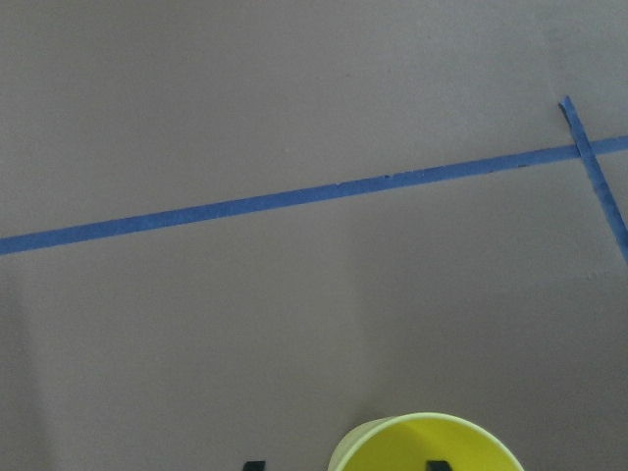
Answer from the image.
### Find the distance between point (144, 195) and the camera.
Somewhere near 10.6 in.

### distance from camera to point (410, 322)?
About 10.1 in.

### Given point (192, 200) and point (102, 436), return the one closer to the camera.
Going with point (102, 436).

### Is point (452, 92) less than 6 in from the camera?
no

### If you measured straight from point (192, 200) to point (410, 322) with a ruler, what would you get?
Looks like 5.7 in.

